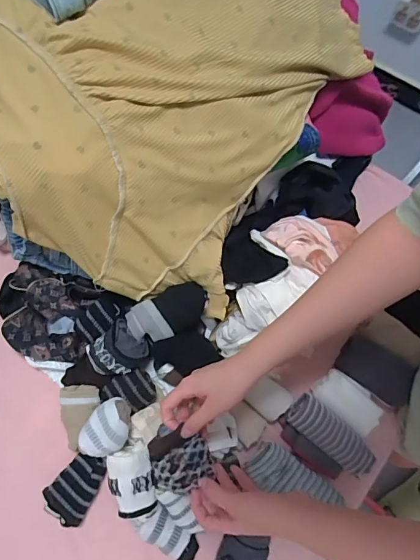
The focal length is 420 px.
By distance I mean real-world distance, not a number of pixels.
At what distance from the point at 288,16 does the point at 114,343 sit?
48.3 centimetres

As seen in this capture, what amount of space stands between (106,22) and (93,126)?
0.370 ft

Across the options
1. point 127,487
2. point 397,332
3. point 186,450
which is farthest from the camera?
point 397,332

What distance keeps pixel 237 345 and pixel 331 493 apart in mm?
235

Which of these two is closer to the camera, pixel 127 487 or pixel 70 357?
pixel 127 487

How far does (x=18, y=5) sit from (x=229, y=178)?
0.32 meters

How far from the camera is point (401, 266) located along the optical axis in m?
0.42

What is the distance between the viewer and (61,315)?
62.7 centimetres

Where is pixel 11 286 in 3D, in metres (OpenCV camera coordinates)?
(-0.326, 0.013, 0.634)

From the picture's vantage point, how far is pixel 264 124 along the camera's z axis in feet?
1.86

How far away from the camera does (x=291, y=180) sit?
679 millimetres

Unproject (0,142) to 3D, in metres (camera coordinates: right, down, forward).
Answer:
(-0.244, -0.156, 0.455)

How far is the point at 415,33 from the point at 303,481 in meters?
1.46

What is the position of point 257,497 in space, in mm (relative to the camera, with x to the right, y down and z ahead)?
(41, 216, 417)

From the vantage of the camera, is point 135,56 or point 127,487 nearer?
point 135,56

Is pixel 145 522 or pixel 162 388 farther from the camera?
pixel 162 388

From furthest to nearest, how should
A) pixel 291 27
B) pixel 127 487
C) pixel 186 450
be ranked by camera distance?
pixel 291 27 → pixel 127 487 → pixel 186 450

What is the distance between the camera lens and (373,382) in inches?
26.76

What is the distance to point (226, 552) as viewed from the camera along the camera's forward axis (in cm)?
54.7

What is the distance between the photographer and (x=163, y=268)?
0.60 m

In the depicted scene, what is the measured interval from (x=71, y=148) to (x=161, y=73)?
5.27 inches

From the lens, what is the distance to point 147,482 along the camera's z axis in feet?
1.78

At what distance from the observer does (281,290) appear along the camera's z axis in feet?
2.00
